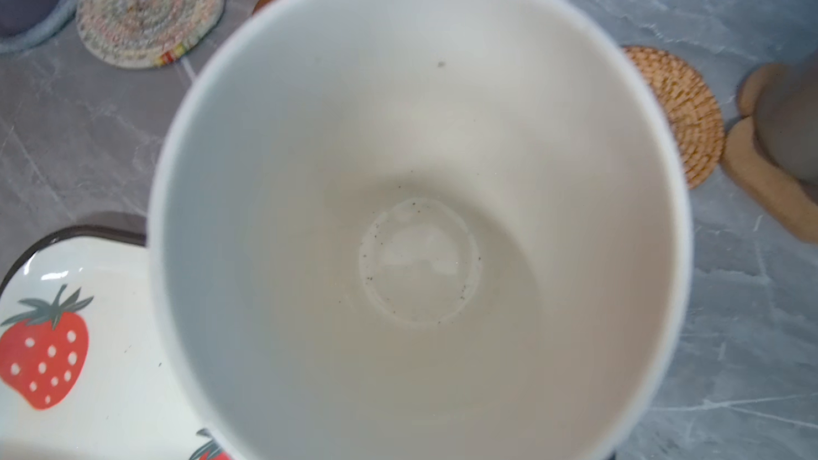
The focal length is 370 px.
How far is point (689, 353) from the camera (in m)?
0.223
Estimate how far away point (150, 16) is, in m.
0.275
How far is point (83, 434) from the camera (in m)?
0.211
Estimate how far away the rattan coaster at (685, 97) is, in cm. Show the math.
True size ≈ 8.8 cm
Edges: (658, 49), (714, 168)
Size in pixels = sqrt((714 - 658)^2 + (168 - 49)^2) = 132 px
Distance from the camera = focal length * true size / size in pixels = 370 * 8.8 / 132 = 24.7 cm
